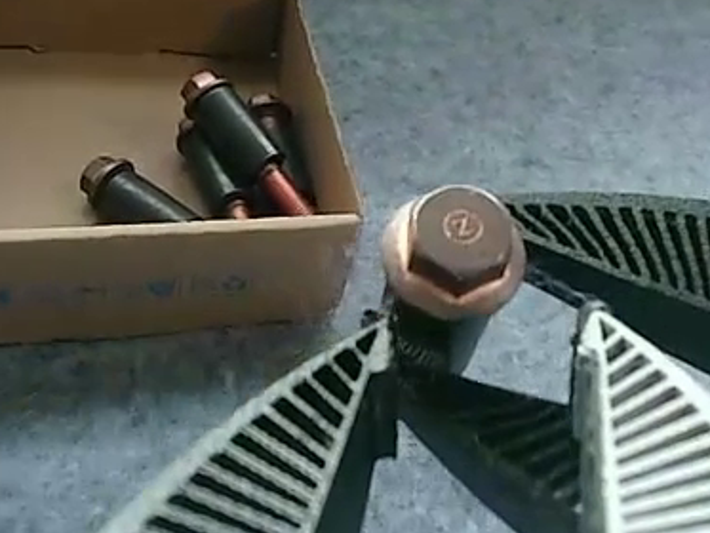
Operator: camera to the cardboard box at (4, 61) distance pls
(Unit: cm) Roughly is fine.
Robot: 34
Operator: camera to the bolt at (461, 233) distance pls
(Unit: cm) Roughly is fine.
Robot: 12
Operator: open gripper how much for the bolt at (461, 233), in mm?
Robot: 15
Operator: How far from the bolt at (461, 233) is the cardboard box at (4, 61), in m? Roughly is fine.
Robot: 0.29
